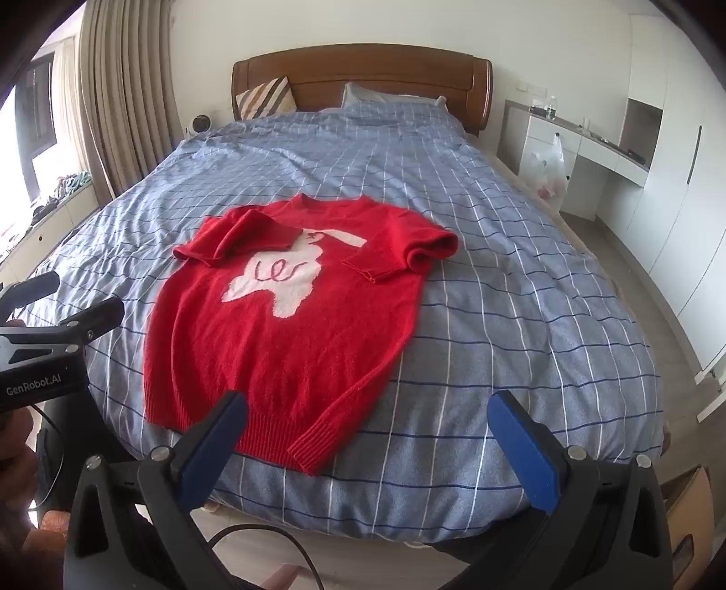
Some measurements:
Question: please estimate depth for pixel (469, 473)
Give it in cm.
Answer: approximately 21.5 cm

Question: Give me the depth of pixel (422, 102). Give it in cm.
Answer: approximately 139.7 cm

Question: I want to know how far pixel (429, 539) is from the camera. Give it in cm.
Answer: approximately 20.5 cm

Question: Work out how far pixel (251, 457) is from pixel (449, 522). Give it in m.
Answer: approximately 0.212 m

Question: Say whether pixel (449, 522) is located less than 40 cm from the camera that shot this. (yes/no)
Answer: yes

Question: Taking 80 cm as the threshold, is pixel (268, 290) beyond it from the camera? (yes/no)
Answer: no

